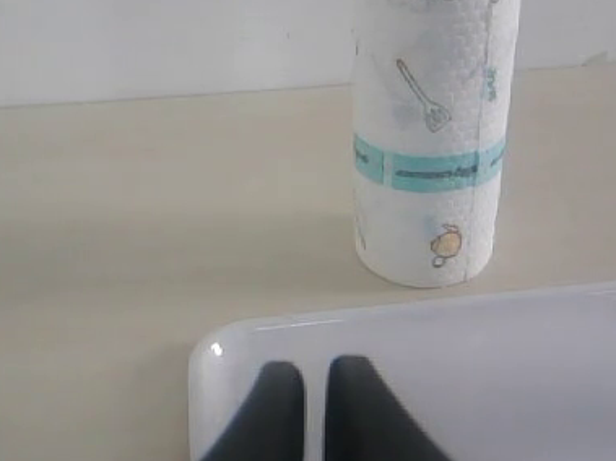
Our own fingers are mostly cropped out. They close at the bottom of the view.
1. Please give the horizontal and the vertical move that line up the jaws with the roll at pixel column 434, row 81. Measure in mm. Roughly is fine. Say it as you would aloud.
Right: fifty-five millimetres, up: nine millimetres
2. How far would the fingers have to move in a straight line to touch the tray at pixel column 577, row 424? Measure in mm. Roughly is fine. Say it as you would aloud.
Two hundred sixty-eight millimetres
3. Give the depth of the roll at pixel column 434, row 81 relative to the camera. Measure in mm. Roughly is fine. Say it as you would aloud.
Three hundred seventy-nine millimetres
